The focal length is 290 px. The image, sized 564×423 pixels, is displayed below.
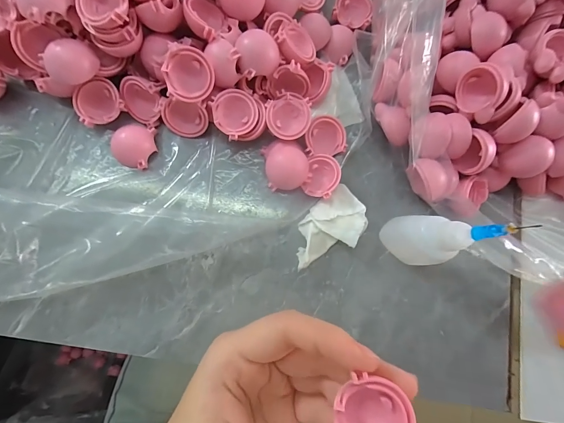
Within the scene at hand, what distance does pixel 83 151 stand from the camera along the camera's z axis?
0.197m

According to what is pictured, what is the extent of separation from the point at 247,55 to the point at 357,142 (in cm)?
9.4

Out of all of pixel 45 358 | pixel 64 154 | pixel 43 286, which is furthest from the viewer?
pixel 45 358

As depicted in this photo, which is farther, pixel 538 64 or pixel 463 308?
pixel 463 308

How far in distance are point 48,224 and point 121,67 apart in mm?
110

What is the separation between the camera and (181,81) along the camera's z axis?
18.0cm

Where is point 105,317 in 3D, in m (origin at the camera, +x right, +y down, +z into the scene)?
(-0.112, 0.067, 0.184)

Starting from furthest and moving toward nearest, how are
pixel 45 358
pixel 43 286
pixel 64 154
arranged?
pixel 45 358
pixel 64 154
pixel 43 286

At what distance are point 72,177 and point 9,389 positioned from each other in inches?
35.06

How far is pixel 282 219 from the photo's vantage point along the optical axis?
206 millimetres

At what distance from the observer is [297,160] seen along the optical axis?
198mm

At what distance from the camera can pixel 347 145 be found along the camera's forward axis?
0.207 meters

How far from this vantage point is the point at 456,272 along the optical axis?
210 mm

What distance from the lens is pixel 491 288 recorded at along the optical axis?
8.34 inches

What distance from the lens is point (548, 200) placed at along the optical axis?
0.228m

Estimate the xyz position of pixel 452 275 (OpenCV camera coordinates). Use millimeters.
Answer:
(122, 46, 209)

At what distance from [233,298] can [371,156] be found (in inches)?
5.67

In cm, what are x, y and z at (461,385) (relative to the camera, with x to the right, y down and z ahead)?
(12.2, 11.8, 19.7)

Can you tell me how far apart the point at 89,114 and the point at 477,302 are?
0.982 ft

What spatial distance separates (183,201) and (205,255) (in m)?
0.039

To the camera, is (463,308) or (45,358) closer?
(463,308)

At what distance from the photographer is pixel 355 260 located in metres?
0.206

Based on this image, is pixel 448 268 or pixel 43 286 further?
pixel 448 268
